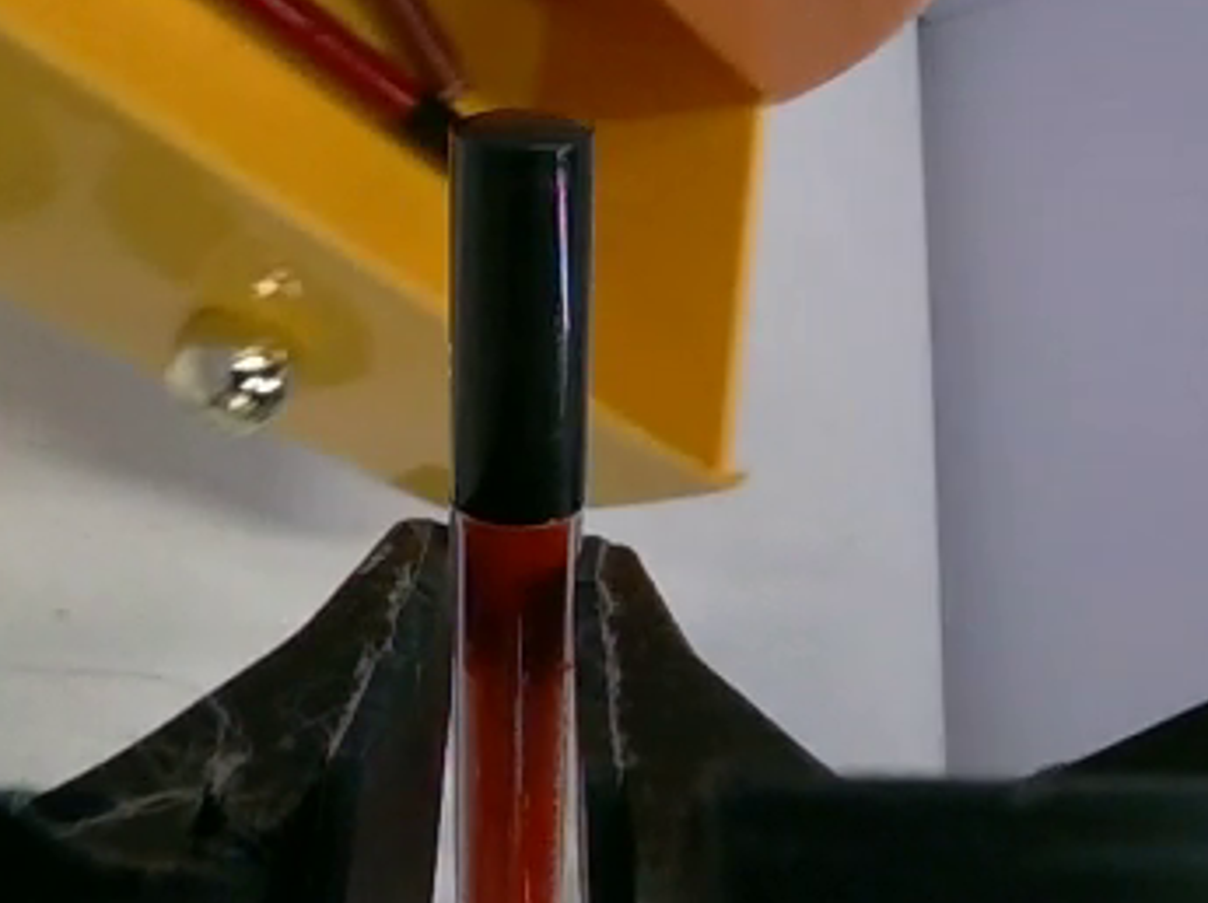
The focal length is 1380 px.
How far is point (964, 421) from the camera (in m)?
0.88
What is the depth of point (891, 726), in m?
0.77
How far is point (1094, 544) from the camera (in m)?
0.82
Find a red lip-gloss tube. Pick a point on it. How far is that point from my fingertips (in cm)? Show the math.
Where the fingertips would meet: pixel (511, 566), depth ≈ 14.9 cm
Red lip-gloss tube: pixel (516, 162), depth ≈ 12.3 cm
Forward = object depth - fingertip depth = 12.3 - 14.9 = -2.6 cm
Right of the fingertips ≈ 0.2 cm
Down from the fingertips ≈ -3.9 cm
Total distance = sqrt(forward^2 + right^2 + down^2) = sqrt((-2.6)^2 + 0.2^2 + (-3.9)^2) = 4.7 cm
